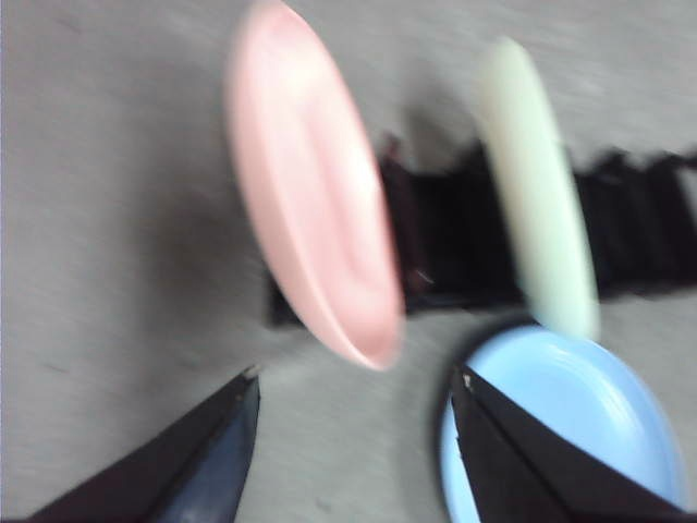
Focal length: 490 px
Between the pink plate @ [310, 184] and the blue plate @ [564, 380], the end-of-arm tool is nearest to the pink plate.
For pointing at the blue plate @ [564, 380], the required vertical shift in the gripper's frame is down.
